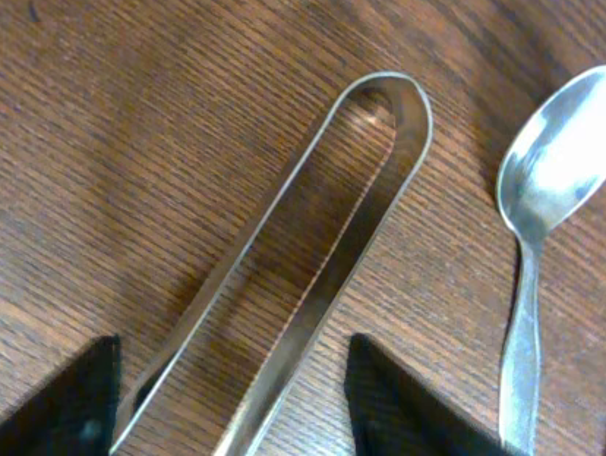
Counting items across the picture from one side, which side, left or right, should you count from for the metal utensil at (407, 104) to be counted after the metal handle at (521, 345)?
right
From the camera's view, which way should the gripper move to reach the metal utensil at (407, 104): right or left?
right
